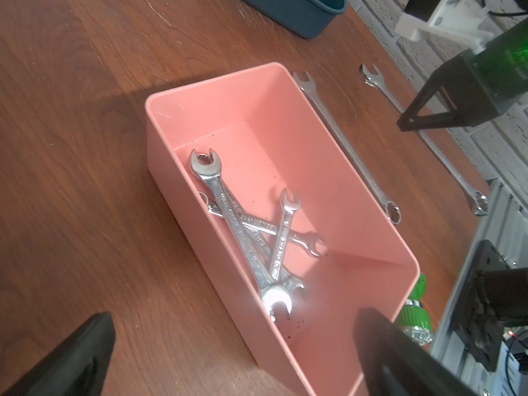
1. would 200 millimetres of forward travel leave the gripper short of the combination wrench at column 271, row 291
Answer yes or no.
No.
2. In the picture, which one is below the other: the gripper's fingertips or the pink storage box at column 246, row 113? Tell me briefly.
In the picture, the gripper's fingertips are below the pink storage box at column 246, row 113.
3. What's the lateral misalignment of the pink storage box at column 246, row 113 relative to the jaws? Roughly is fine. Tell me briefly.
Just about 10 millimetres to the right.
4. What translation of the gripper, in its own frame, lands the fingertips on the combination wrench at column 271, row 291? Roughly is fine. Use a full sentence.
It's 32 millimetres to the right, 120 millimetres down and 107 millimetres forward in the gripper's frame.
